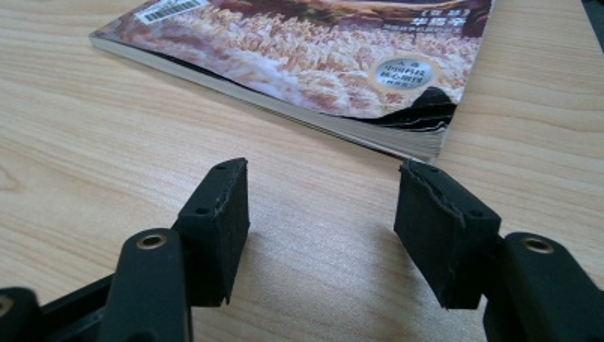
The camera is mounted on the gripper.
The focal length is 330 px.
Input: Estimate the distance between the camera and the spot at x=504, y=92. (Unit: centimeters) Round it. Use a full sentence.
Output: The z-distance from the camera to the spot at x=504, y=92 is 16 cm.
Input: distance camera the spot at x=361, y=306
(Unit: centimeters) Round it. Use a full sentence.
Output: In camera coordinates, the spot at x=361, y=306 has a depth of 10 cm.
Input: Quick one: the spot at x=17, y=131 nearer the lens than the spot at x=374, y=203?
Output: no
